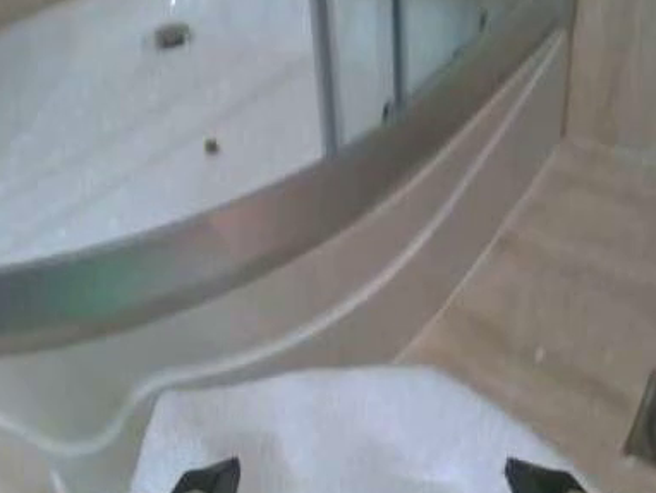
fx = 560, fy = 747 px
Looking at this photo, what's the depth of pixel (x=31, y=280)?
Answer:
approx. 47.5 centimetres
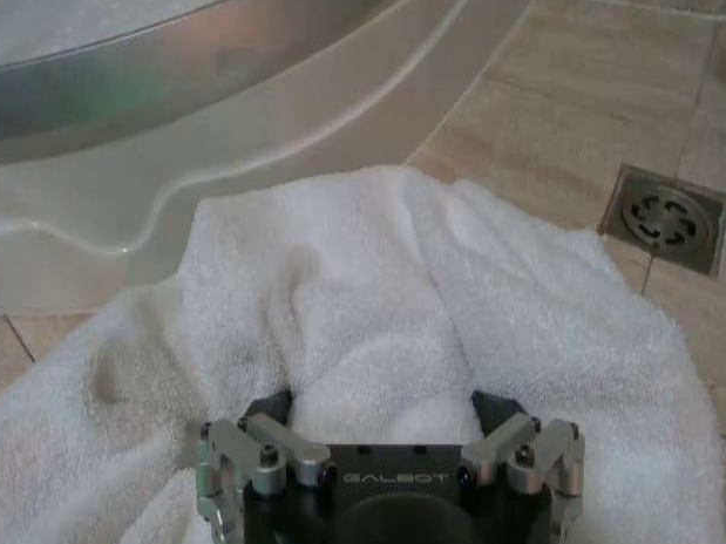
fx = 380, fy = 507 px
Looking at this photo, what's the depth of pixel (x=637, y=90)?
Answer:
approx. 50.9 centimetres
